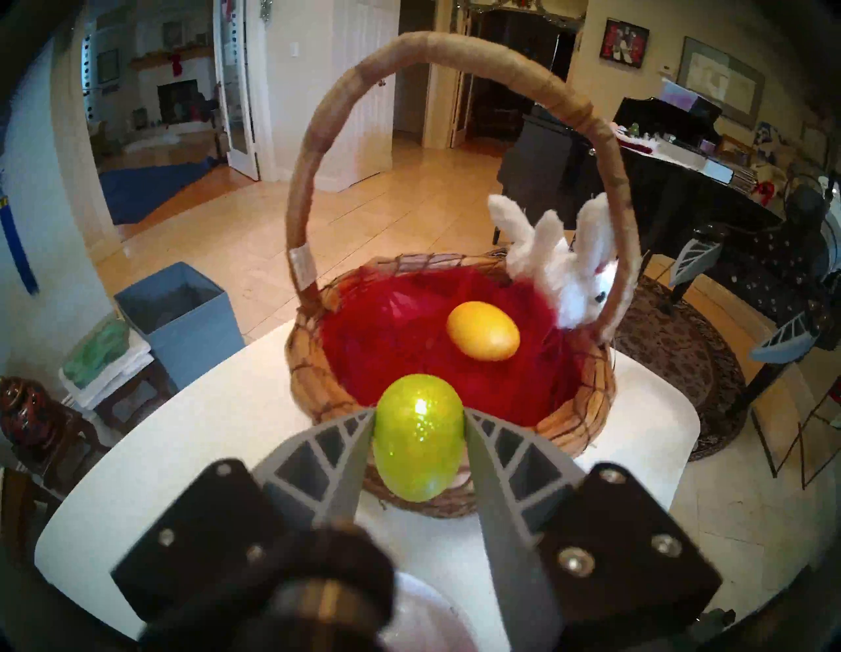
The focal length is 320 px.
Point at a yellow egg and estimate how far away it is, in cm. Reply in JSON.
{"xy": [480, 329], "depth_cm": 21.6}
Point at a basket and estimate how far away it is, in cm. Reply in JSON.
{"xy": [576, 422], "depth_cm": 18.0}
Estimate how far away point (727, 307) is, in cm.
205.8
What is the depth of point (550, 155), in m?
1.121
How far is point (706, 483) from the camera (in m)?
1.044
